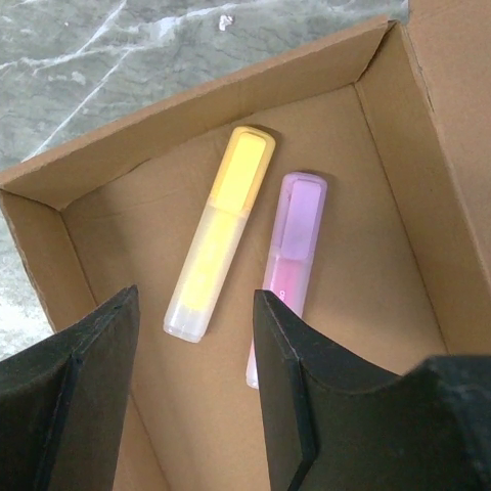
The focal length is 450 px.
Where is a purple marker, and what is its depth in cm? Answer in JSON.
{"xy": [303, 186], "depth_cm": 22.7}
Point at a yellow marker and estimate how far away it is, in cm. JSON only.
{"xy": [246, 158], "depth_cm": 22.7}
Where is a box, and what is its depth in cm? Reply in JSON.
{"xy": [456, 117], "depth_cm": 18.3}
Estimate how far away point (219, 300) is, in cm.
25.3
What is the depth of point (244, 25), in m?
0.242
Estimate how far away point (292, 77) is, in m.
0.201
